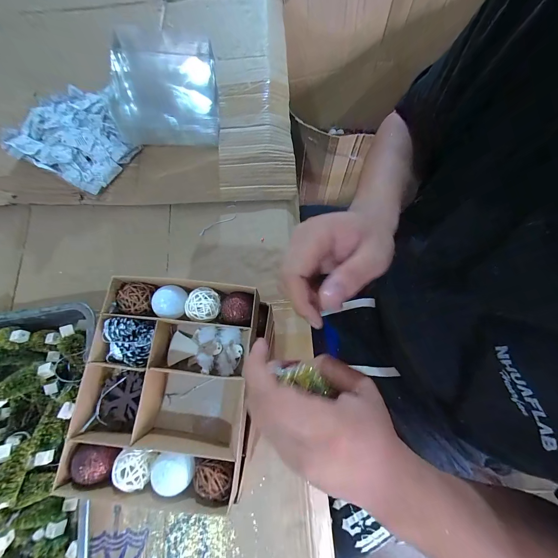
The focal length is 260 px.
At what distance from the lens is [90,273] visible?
0.47 m

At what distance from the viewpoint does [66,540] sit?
1.106ft

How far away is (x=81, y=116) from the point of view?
0.48 meters

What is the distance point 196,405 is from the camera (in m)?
0.29

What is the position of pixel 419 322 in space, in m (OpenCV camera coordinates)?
(0.171, 0.053, 0.322)

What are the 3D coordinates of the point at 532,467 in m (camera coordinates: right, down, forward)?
(0.202, 0.151, 0.210)

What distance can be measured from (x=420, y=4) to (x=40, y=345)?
54.59 inches

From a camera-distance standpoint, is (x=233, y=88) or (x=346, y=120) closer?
(x=233, y=88)

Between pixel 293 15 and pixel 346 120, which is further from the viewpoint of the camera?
pixel 346 120

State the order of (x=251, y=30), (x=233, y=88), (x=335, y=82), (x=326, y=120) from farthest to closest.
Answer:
(x=326, y=120) → (x=335, y=82) → (x=251, y=30) → (x=233, y=88)

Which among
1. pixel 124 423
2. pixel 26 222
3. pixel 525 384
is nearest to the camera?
pixel 525 384

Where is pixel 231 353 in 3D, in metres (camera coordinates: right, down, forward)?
(-0.052, 0.083, 0.293)

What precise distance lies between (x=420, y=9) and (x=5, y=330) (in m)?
1.41

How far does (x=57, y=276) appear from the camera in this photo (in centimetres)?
46.5

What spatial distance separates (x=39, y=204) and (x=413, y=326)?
646 millimetres

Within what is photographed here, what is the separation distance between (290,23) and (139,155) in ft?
2.41

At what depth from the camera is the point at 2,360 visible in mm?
389

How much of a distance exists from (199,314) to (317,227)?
0.16 metres

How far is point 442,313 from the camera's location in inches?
11.22

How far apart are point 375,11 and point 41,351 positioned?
1.33 m

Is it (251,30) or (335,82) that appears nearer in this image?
(251,30)

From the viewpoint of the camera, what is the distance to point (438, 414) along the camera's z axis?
33.9cm

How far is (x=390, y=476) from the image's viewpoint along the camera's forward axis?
0.592ft
